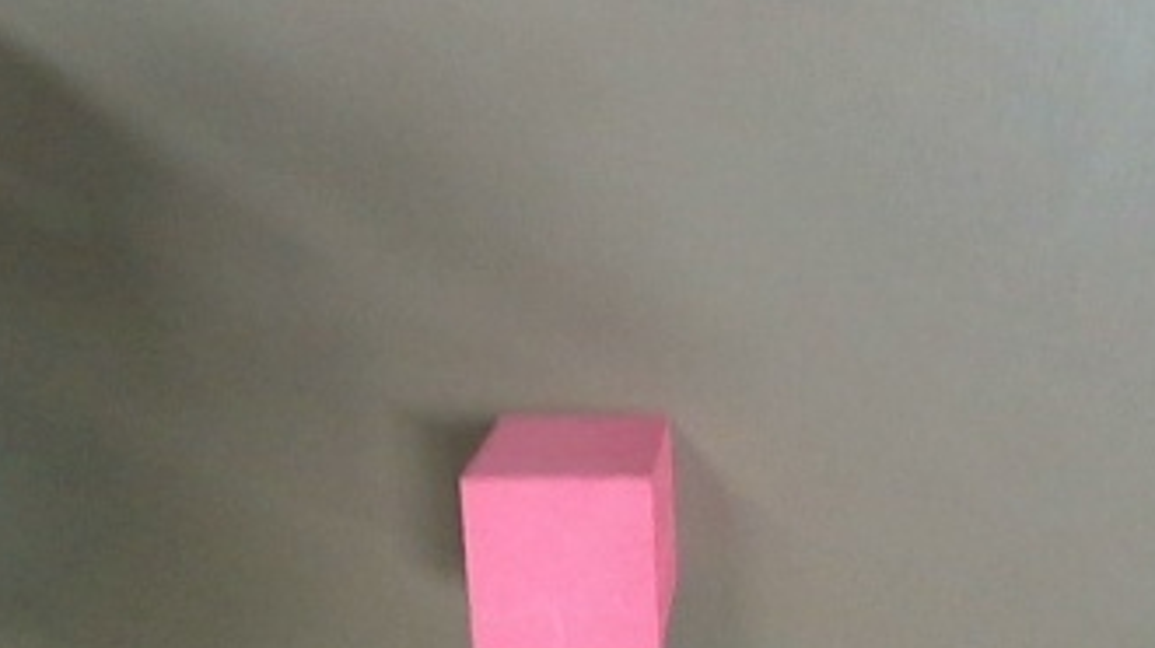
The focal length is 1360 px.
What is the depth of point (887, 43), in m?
0.444
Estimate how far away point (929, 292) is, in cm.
45.7
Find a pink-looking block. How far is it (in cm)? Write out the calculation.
Pixel: (572, 495)
Opposite edges: (467, 539), (673, 539)
Span in pixels = 673 − 467 = 206 px
Real span ≈ 6.3 cm
Depth = focal length × real span / span in pixels = 1360 × 6.3 / 206 = 41.6 cm
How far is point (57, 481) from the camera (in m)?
0.476
